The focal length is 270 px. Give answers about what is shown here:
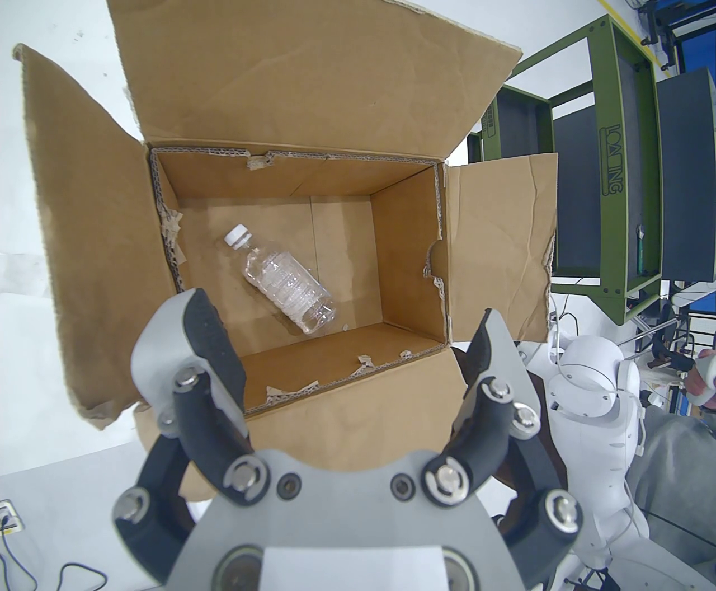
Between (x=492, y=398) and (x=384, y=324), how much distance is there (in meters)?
0.386

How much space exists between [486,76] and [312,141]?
16.6cm

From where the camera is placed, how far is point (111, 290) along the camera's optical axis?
5.06 inches

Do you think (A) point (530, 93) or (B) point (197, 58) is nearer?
(B) point (197, 58)

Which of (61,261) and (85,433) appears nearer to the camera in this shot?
(61,261)

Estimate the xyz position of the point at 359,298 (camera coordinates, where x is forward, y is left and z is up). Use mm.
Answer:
(464, -21, -1)

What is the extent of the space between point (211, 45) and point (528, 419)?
24.3cm

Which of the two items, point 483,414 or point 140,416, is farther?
point 140,416

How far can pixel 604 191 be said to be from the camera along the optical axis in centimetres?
59.9

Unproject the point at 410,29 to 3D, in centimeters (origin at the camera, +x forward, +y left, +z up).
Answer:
(16.9, -4.2, 18.1)

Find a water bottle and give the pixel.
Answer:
(285,281)

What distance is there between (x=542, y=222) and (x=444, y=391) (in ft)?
0.767

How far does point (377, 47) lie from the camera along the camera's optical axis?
0.175m

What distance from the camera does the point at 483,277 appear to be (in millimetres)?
338

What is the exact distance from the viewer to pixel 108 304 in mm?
126

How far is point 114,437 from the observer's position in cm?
32.5

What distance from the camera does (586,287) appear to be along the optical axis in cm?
67.5

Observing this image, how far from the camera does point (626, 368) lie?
0.315 meters
